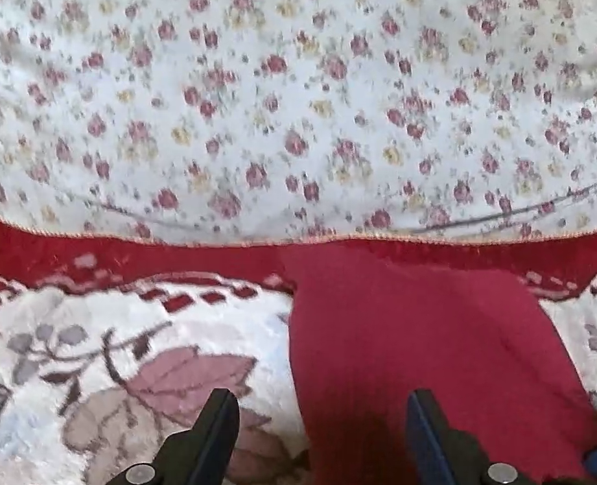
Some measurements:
pixel (58, 268) distance to camera	384 millimeters
viewer distance to pixel (577, 5)	462 millimeters
more distant: pixel (139, 403) or pixel (356, 445)	pixel (139, 403)
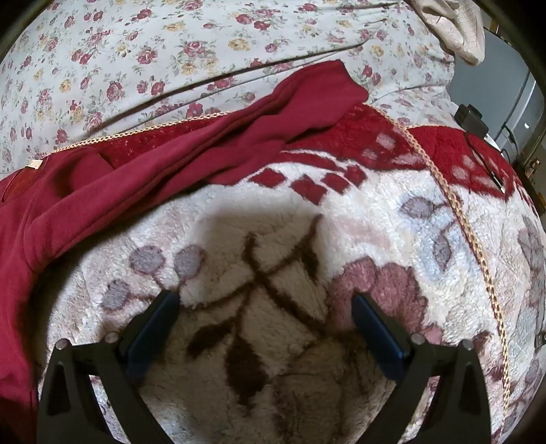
pixel (184, 194) distance to camera	156 millimeters
viewer distance to pixel (326, 341)	87 millimeters
more distant: pixel (359, 147) or pixel (420, 170)	pixel (359, 147)
